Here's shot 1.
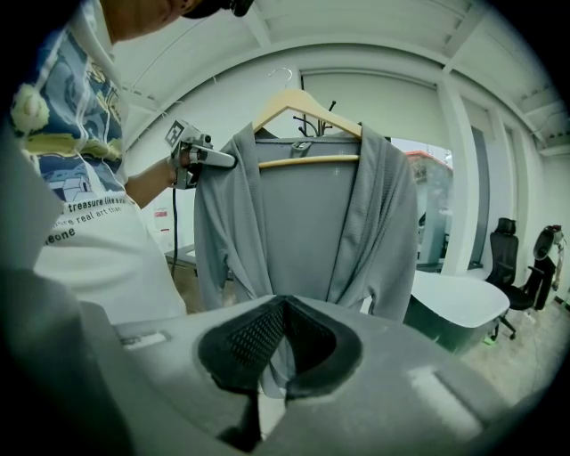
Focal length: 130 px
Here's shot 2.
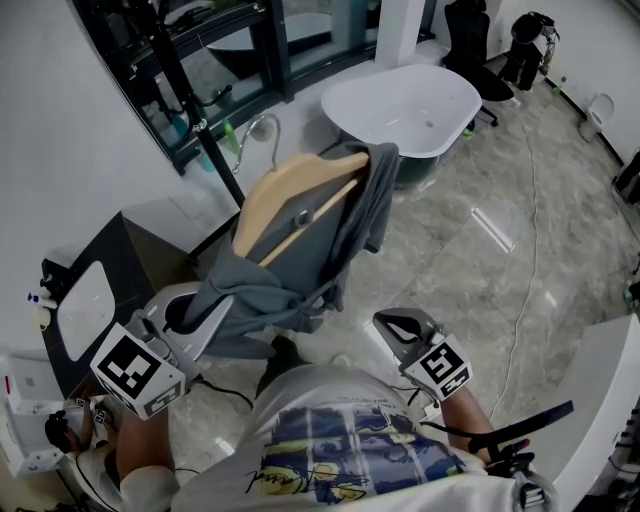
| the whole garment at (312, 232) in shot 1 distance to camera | 9.5 inches |
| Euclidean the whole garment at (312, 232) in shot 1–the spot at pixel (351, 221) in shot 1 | 2.8 inches |
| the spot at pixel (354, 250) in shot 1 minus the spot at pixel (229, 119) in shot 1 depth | -32.3 inches |
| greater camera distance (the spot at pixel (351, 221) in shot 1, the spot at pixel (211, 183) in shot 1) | the spot at pixel (211, 183) in shot 1 |
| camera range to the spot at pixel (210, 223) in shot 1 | 11.0 inches |
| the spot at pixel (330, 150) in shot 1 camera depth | 8.7 inches |
